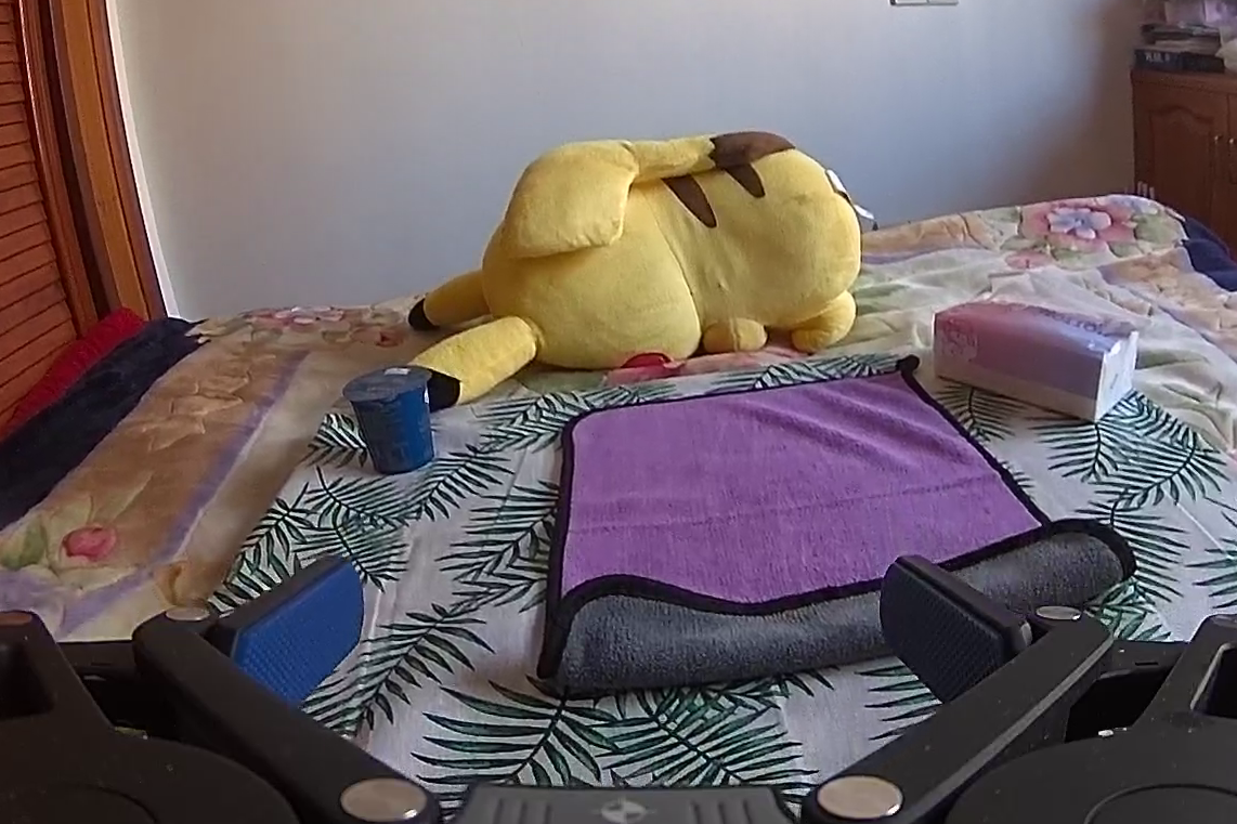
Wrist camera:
**Question:** Would moving the blue cup at <393, 423> a bit to the right, as the camera sees it, bring it sideways closer to the tissue pack at <1038, 358>?
**Answer:** yes

**Question:** If this image had been mistakenly mirrored left-to-right, on which side of the blue cup at <393, 423> would the grey underside at <765, 639> appear, right or left?
**Answer:** left

**Question:** Going by the picture, should the tissue pack at <1038, 358> be shifted right or left to make it more off-centre?
**Answer:** right

**Question:** In a depth visualization where nearer surfaces are drawn brighter, which would appear darker, the grey underside at <765, 639> or the blue cup at <393, 423>?
**Answer:** the blue cup

**Question:** Assuming the tissue pack at <1038, 358> and the grey underside at <765, 639> were identical in real size, which would cover fewer pixels, the tissue pack at <1038, 358> or the grey underside at <765, 639>?
**Answer:** the tissue pack

